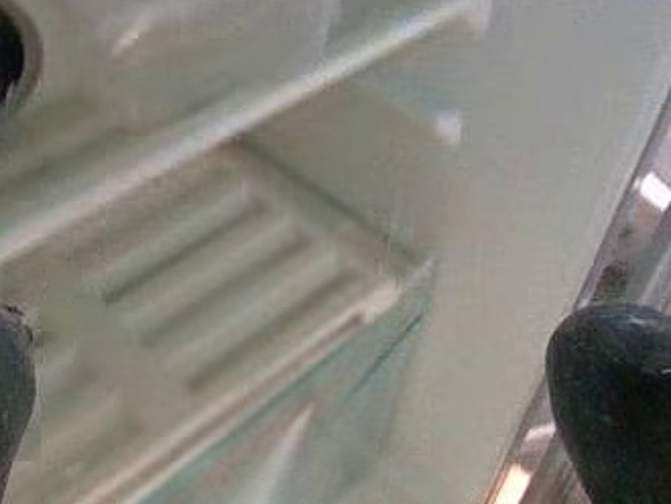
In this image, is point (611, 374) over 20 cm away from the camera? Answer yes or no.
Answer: No
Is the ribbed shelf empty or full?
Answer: The part of the ribbed shelf in view is empty.
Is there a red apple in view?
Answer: No, there isn't one.
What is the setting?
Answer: It looks like the inside of a pale refrigerator.
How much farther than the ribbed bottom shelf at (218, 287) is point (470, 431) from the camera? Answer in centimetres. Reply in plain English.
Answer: by 11.9 cm
